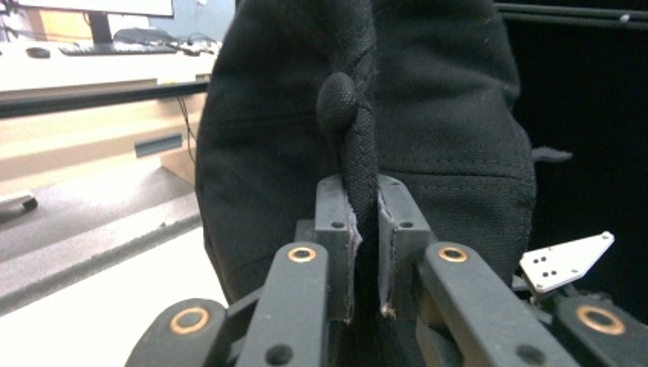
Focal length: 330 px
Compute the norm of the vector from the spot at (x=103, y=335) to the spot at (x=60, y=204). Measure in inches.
65.9

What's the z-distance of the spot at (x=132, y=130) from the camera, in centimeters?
137.7

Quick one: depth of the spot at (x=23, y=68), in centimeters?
98.9

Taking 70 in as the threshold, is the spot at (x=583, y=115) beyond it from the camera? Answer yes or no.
No

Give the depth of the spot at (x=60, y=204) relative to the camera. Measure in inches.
66.2

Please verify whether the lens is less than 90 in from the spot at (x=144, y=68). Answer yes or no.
Yes

